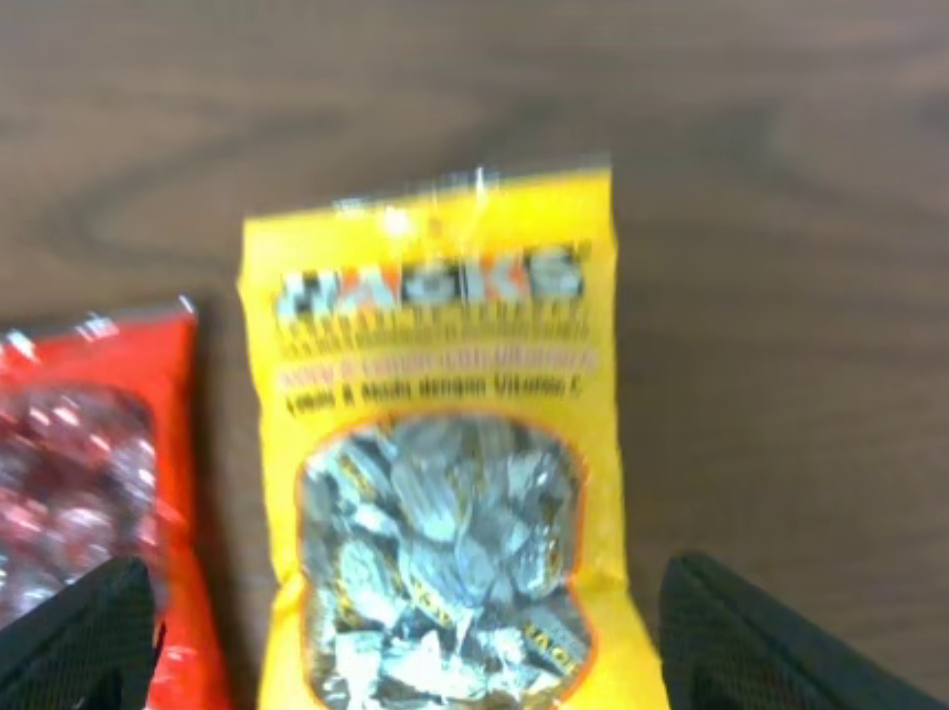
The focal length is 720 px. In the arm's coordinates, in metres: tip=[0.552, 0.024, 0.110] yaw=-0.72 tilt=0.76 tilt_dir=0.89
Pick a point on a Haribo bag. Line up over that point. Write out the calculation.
Haribo bag: pixel (457, 638)
Going straight down, the gripper lands at: (410, 606)
Error right in the image: about 0.012 m
Error up in the image: about -0.007 m
Image right, in the arm's axes = (cos(yaw), sin(yaw)) = (cos(-0.72), sin(-0.72)) = (0.752, -0.659)
Image up, in the arm's axes = (-sin(yaw), cos(yaw)) = (0.659, 0.752)
Move = error right * image right + error up * image up = 0.012 * (0.752, -0.659) + (-0.007) * (0.659, 0.752) = (0.004, -0.013) m
Goal = tip + move = (0.552, 0.024) + (0.004, -0.013) = (0.556, 0.011) m
Distance to move = sqrt(0.004^2 + (-0.013)^2) = 0.014 m
Lined up already (within 0.02 m)? 0.014 < 0.02, so yes
